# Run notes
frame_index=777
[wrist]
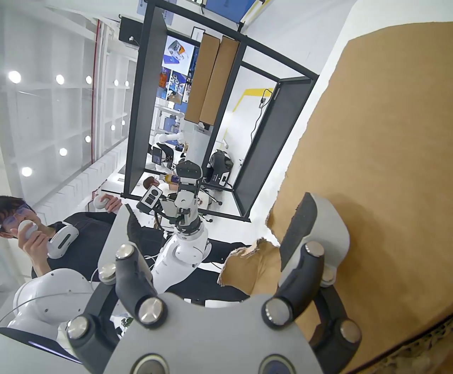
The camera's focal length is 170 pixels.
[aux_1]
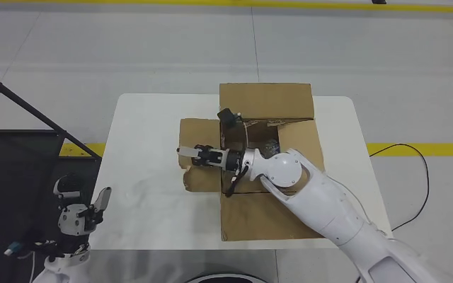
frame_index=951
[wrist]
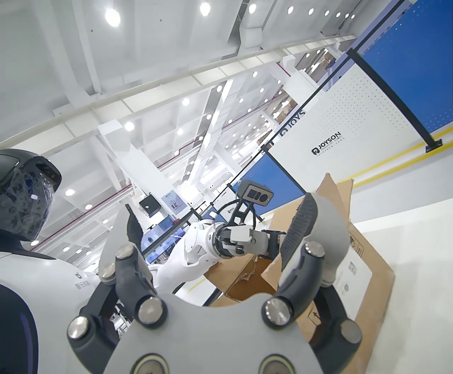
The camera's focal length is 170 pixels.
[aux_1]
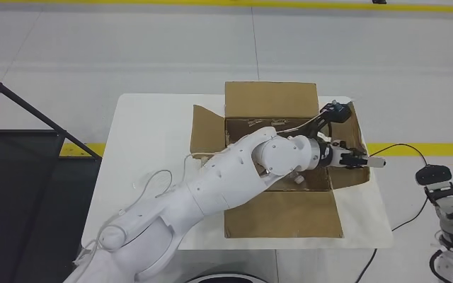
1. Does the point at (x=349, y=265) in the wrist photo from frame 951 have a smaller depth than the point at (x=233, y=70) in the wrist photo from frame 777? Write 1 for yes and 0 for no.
1
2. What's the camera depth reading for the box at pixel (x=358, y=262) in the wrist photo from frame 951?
32.5 cm.
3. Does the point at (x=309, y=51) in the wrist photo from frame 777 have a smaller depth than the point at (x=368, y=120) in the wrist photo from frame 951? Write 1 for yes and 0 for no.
1
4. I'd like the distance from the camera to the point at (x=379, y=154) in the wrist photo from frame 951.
177.3 cm.
